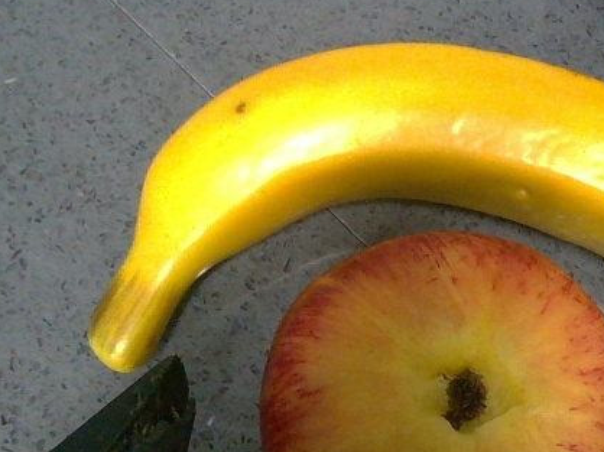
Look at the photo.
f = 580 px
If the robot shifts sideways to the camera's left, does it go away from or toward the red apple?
away from
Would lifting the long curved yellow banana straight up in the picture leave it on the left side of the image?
no
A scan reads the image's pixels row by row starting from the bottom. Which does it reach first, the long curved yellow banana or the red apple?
the red apple
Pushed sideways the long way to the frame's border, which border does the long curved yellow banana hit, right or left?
left
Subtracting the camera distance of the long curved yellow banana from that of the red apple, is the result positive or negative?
negative
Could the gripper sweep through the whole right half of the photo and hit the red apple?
yes
